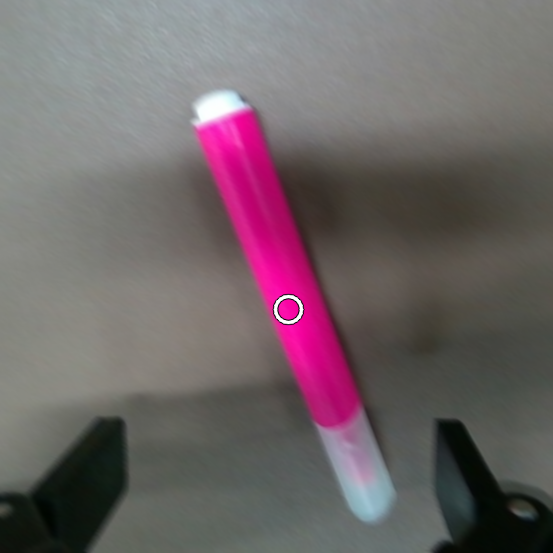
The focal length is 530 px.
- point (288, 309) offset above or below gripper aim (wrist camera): 4.3 cm up
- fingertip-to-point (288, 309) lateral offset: 0.3 cm right
